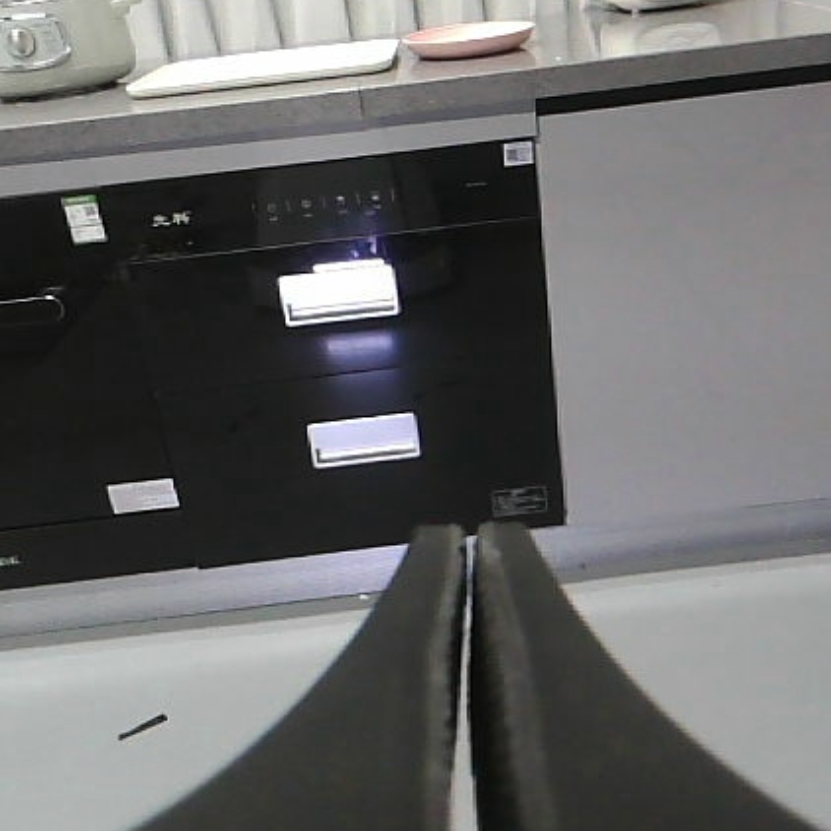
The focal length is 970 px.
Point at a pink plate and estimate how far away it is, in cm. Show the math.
Location: (457, 40)
Edges: (409, 46), (530, 33)
Apparent span = sqrt((530 - 409)^2 + (46 - 33)^2) = 122 px
Physical span: about 17.6 cm
Depth = focal length * physical span / apparent span = 970 * 17.6 / 122 = 139.9 cm
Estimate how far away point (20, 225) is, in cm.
132.0
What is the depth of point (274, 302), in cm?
138.5
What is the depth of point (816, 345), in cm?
145.0
